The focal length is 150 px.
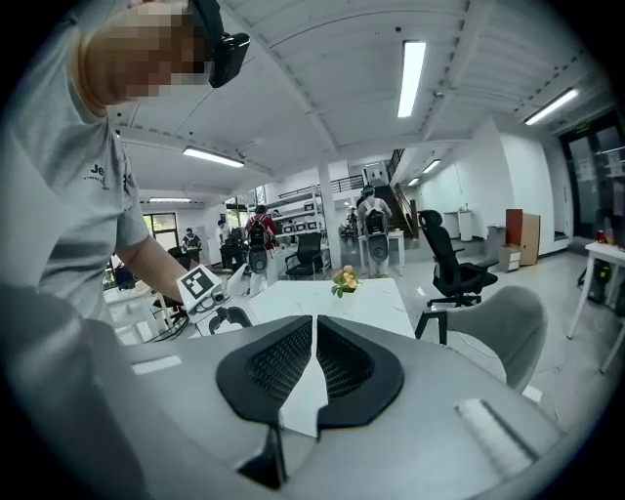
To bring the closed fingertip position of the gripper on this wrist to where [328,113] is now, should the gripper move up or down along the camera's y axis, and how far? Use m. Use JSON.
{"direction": "up", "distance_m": 2.111}

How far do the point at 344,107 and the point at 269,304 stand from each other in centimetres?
275.0

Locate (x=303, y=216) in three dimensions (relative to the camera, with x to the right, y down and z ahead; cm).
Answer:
(-20.7, -59.5, 350.5)

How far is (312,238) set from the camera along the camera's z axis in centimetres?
281.7

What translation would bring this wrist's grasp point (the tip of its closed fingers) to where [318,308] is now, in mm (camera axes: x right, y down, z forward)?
(35, 213, 446)

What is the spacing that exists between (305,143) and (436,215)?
2865 millimetres

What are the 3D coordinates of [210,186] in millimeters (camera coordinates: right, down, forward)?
(-3184, -1727, 3949)

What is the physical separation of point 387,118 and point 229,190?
4.942m

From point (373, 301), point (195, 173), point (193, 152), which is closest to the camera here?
point (373, 301)

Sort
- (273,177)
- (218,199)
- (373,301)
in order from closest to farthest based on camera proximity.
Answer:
(373,301) → (273,177) → (218,199)

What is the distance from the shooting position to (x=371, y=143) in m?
2.841

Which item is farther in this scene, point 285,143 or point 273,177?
point 273,177

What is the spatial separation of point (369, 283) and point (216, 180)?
15.360 ft

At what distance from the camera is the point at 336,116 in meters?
2.037

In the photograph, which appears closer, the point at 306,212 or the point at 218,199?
the point at 306,212

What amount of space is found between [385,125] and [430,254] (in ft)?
9.939

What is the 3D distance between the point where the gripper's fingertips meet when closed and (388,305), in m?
0.501

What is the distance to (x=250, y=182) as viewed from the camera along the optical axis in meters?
4.211

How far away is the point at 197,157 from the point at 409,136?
14.878ft

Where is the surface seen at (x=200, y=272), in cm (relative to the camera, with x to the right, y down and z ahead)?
(-22.9, 6.6, 25.9)

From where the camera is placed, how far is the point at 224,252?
3.954 m

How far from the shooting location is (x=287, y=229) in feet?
11.729

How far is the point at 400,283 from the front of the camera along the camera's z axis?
7.163 feet

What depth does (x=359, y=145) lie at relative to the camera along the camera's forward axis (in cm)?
295.0

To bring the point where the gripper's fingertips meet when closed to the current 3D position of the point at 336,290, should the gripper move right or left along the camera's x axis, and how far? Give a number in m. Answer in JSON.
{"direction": "right", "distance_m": 0.099}

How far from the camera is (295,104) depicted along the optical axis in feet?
5.543

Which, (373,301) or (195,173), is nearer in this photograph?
(373,301)
